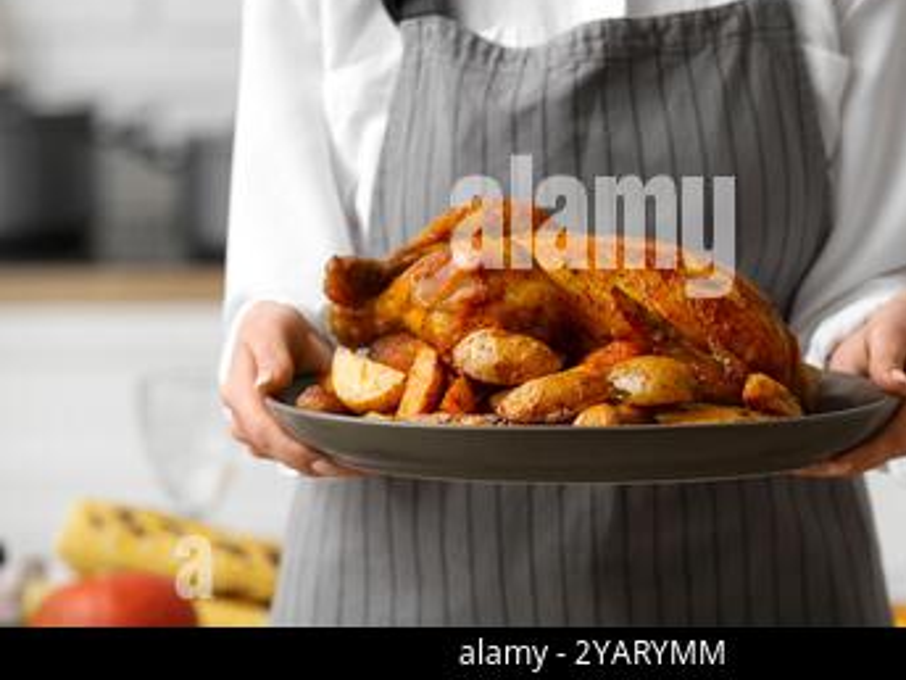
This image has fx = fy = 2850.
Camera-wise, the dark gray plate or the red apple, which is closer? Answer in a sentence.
Looking at the dark gray plate and the red apple, the camera sits closer to the dark gray plate.
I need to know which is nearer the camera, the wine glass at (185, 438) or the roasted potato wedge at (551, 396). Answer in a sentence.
Of the roasted potato wedge at (551, 396) and the wine glass at (185, 438), the one nearer the lens is the roasted potato wedge.
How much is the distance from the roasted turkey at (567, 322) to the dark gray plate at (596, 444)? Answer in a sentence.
In the real scene, the roasted turkey at (567, 322) and the dark gray plate at (596, 444) are separated by 0.5 feet, point to point.
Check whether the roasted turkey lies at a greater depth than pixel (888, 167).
No.
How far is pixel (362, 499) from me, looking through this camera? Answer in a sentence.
The distance from the camera to pixel (362, 499) is 5.9 feet.
